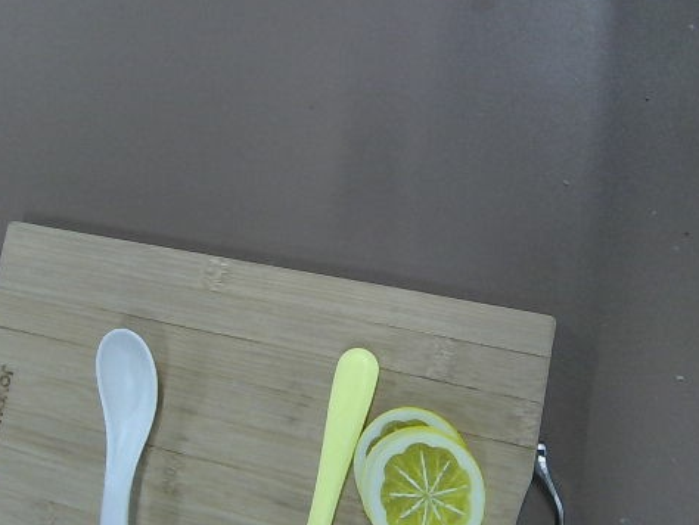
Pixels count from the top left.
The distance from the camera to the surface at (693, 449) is 12.8 inches.
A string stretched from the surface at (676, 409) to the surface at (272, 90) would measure 11.1 inches.
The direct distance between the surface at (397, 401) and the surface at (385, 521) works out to 2.2 inches.
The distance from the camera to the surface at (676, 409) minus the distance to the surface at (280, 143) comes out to -2.8 inches.
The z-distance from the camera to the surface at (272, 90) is 16.0 inches.
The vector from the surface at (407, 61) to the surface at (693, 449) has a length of 9.9 inches.
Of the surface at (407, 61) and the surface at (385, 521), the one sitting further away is the surface at (407, 61).
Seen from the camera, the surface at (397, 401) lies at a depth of 13.8 inches.
